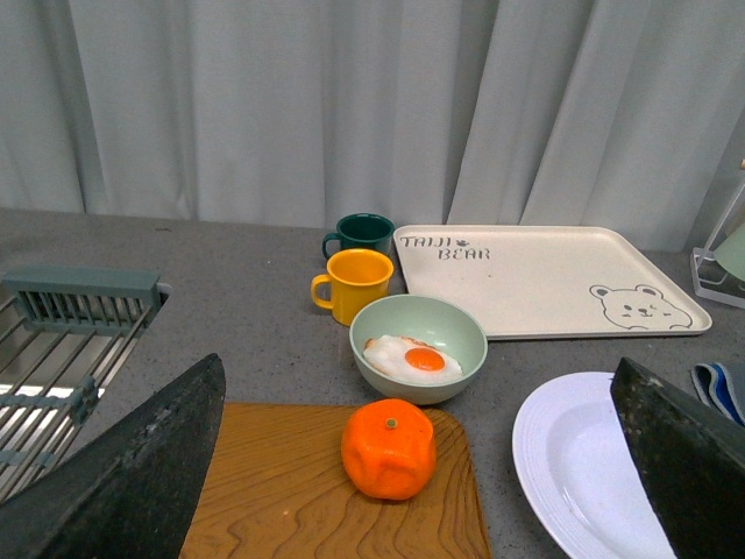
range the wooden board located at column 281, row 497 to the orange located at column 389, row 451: 9.7 cm
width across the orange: 7.1 cm
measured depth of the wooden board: 35.6 cm
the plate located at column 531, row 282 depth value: 65.4 cm
